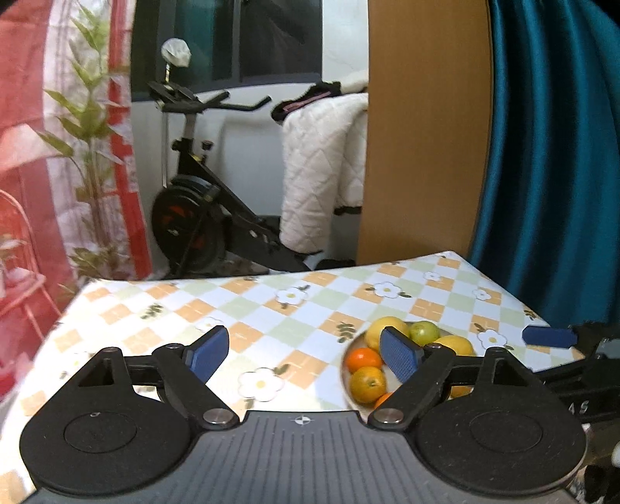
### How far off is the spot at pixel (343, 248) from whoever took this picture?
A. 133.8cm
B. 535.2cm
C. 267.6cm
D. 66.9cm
A.

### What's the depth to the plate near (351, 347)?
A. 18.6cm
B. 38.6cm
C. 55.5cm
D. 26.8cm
B.

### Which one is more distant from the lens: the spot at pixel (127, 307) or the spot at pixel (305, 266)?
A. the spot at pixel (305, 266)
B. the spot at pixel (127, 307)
A.

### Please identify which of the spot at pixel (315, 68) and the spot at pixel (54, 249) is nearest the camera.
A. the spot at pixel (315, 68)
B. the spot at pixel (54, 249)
B.

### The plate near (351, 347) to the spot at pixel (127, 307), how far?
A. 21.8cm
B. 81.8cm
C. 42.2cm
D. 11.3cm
C.

